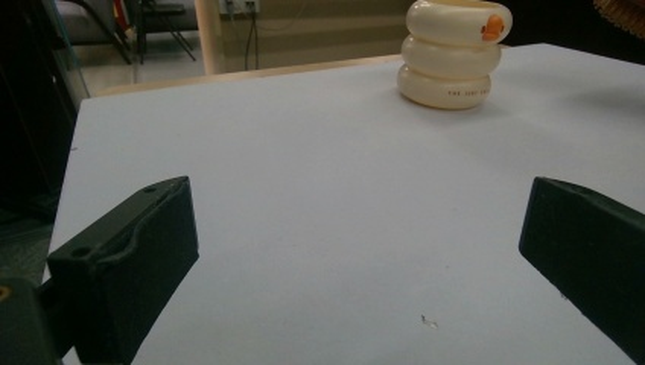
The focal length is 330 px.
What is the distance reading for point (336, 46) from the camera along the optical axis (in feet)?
5.466

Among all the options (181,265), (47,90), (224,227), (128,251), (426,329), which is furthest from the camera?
(47,90)

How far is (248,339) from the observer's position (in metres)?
0.138

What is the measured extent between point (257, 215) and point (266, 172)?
0.048 meters

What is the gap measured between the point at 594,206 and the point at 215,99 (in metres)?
0.354

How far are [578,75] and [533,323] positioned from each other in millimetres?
492

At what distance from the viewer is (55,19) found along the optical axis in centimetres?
115.0

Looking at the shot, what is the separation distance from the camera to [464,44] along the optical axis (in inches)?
12.32

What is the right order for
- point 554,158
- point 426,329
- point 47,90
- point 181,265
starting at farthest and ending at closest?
1. point 47,90
2. point 554,158
3. point 426,329
4. point 181,265

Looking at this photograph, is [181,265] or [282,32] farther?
[282,32]

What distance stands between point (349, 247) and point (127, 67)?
3.261m

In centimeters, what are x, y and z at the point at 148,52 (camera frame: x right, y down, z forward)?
(-170.8, -127.9, 323.7)

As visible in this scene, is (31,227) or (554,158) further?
(31,227)

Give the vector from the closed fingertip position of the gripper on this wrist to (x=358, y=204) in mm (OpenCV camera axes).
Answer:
(14, 8, 105)

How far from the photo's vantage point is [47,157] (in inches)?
47.09

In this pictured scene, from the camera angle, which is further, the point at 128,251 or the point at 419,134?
the point at 419,134

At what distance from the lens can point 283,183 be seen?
23.5 centimetres

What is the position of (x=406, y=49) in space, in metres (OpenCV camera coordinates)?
(0.092, -0.141, 0.350)

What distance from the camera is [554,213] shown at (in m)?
0.082

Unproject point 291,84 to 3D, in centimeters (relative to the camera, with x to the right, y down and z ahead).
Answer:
(-3.7, -12.1, 41.1)

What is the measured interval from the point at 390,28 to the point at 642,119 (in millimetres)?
1565

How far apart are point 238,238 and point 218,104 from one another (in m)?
0.210

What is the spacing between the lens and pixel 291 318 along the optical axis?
147 millimetres

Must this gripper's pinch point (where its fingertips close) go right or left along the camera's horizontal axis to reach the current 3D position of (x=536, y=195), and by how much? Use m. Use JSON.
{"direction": "right", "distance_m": 0.047}

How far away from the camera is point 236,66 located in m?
1.531

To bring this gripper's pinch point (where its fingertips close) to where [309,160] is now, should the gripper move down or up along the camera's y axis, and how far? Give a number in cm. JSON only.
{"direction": "up", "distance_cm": 2.4}

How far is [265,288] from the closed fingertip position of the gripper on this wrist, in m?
0.076
